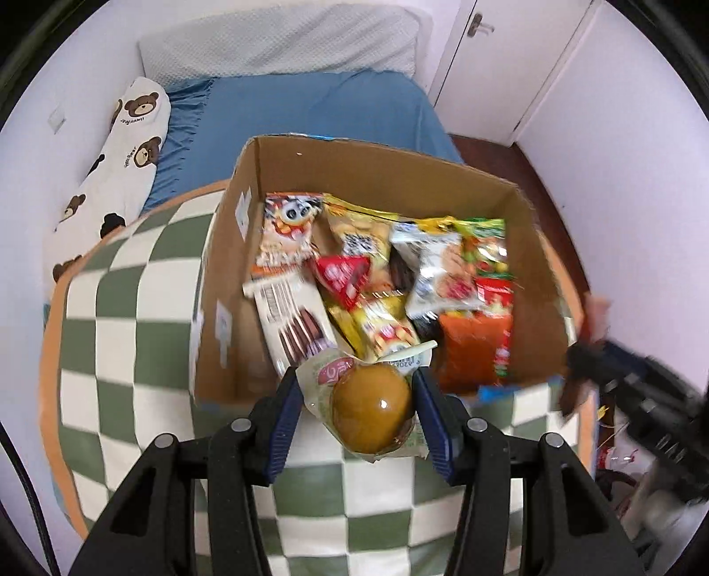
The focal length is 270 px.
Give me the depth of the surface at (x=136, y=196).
It's about 629 millimeters away.
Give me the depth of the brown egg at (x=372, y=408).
It's about 102 millimeters away.
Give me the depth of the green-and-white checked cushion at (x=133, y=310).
It's about 228 millimeters away.
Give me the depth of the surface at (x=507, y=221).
It's about 305 millimeters away.
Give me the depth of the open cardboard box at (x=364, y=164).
It's about 261 millimeters away.
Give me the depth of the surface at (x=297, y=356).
It's about 225 millimeters away.
